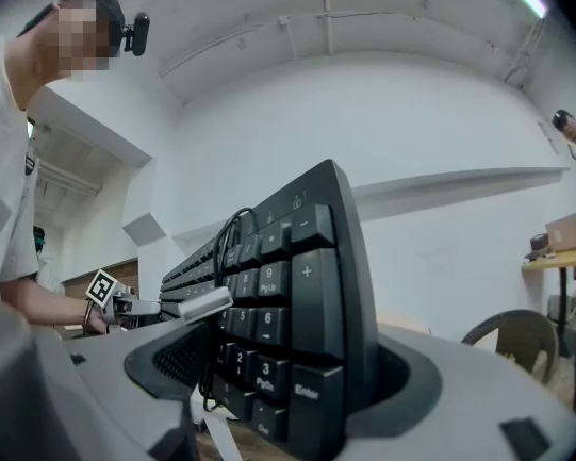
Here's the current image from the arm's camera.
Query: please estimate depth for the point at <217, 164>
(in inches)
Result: 37.4 in
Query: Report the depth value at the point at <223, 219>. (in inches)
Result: 33.1 in
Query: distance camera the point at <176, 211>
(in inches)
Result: 36.9 in
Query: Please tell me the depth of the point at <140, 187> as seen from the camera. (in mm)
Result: 861 mm
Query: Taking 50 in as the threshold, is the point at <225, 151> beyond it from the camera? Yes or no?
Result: no
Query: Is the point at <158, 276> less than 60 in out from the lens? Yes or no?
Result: yes
